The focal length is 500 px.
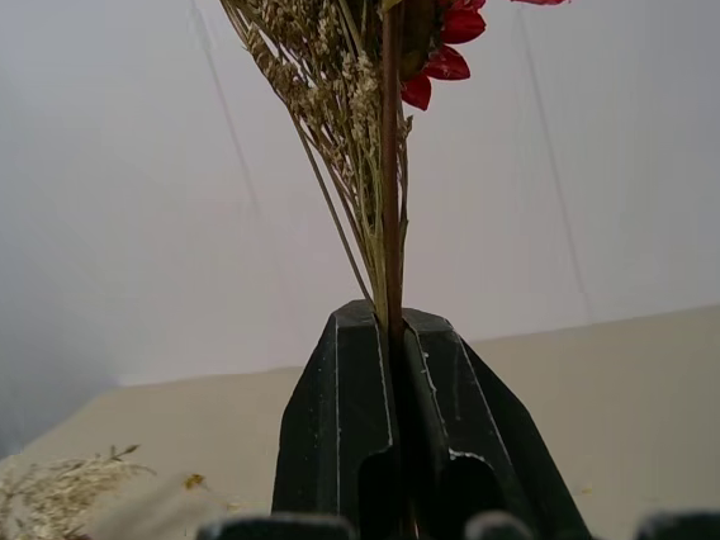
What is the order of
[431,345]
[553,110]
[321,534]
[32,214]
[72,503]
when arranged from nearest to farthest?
[321,534]
[431,345]
[72,503]
[553,110]
[32,214]

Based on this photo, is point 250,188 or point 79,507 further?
point 250,188

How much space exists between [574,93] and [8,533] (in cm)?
62.8

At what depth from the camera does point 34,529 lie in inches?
13.04

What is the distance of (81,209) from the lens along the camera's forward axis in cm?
81.8

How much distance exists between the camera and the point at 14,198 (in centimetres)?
85.9

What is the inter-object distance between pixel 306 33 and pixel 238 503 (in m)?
0.428

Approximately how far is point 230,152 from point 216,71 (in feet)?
0.359

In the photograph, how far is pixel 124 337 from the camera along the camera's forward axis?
85.5 cm

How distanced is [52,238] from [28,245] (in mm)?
65

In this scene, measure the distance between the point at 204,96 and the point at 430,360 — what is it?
2.327 ft

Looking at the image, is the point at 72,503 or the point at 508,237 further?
the point at 508,237

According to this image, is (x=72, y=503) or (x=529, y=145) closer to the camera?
(x=72, y=503)

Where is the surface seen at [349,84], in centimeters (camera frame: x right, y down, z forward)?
(-0.2, -3.3, 9.0)

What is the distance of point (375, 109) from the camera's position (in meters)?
0.088

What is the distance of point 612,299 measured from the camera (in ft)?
1.881

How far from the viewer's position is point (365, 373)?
2.74 inches

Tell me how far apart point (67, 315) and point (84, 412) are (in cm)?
18.1

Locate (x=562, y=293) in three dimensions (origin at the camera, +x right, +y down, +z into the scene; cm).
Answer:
(23.5, 2.7, 59.0)

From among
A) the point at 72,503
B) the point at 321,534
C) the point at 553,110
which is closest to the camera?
the point at 321,534

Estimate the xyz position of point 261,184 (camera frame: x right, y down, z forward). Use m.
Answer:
(-0.139, -0.121, 0.706)

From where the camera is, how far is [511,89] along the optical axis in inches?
21.90

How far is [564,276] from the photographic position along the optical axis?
1.918ft
